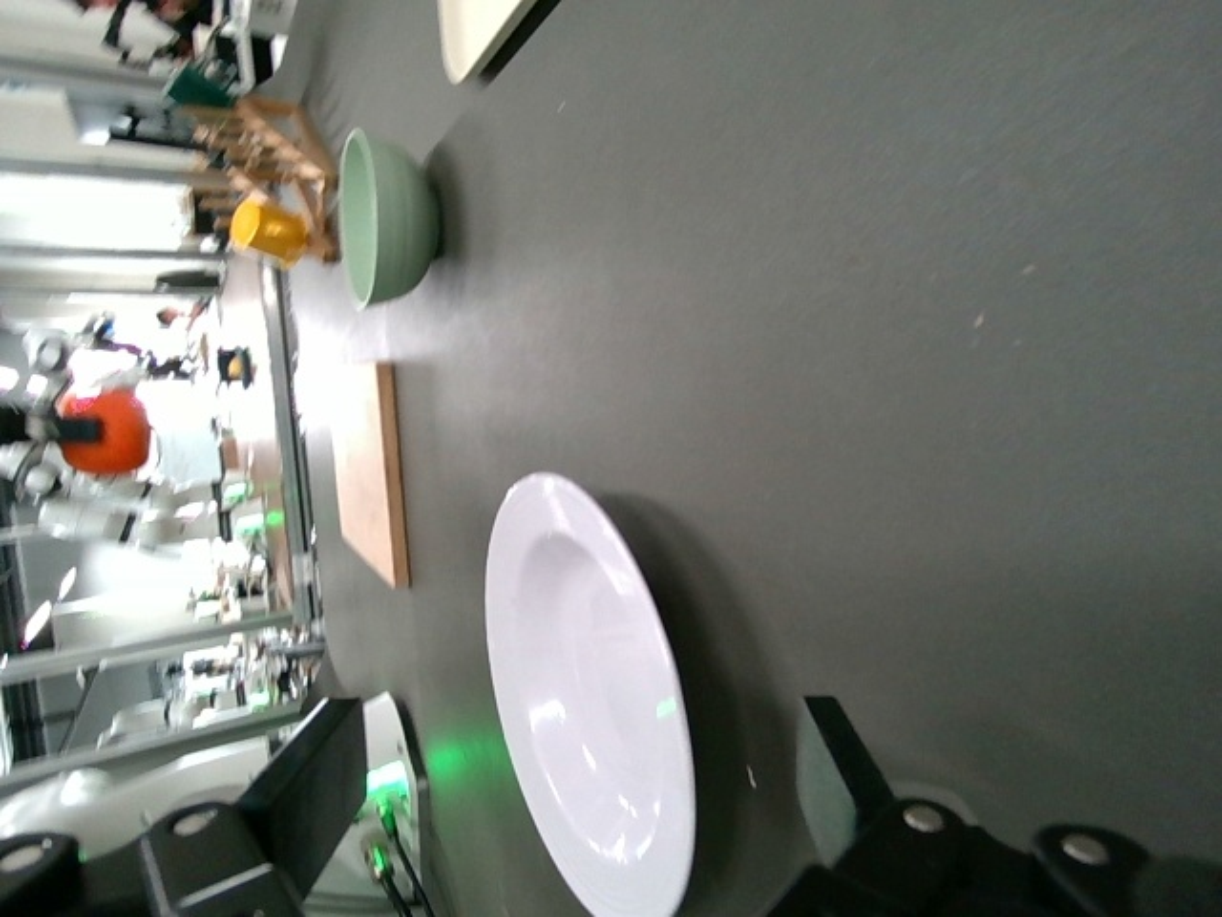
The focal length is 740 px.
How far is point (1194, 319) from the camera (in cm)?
15.0
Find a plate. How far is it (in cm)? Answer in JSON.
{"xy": [592, 711], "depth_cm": 39.2}
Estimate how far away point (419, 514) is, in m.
0.71
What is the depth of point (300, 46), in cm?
103.7
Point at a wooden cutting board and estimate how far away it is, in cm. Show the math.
Location: (363, 419)
Edges: (359, 366), (376, 571)
Apparent size = sqrt((376 - 359)^2 + (571 - 366)^2) = 206 px
Actual size ≈ 23.0 cm
Depth = focal length * actual size / apparent size = 740 * 23.0 / 206 = 82.6 cm
